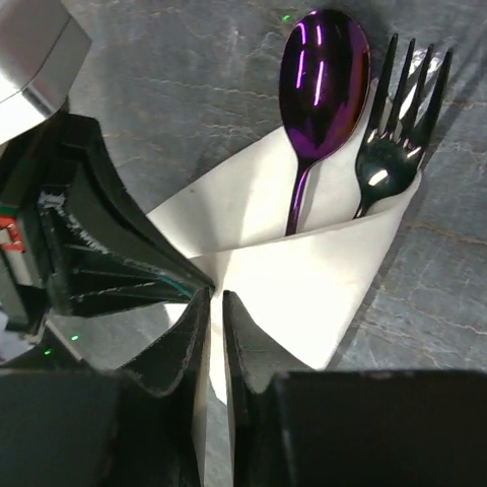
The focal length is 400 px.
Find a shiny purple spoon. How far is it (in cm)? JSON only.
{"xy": [326, 61], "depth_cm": 13.5}
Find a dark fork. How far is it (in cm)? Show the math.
Location: (389, 159)
Opposite edges: (368, 123), (430, 141)
Size in the image = √((430 − 368)² + (141 − 123)²) = 65 px
Actual size ≈ 2.2 cm
Depth = focal length × actual size ÷ size in the image = 400 × 2.2 ÷ 65 = 13.5 cm
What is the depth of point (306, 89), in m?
0.142
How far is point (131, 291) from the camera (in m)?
0.220
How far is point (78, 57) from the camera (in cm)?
11.5
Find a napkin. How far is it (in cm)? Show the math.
Location: (300, 283)
Opposite edges: (262, 138), (339, 340)
Size in the image = √((339 − 262)² + (340 − 138)²) = 216 px
Actual size ≈ 10.5 cm
Depth = focal length × actual size ÷ size in the image = 400 × 10.5 ÷ 216 = 19.4 cm
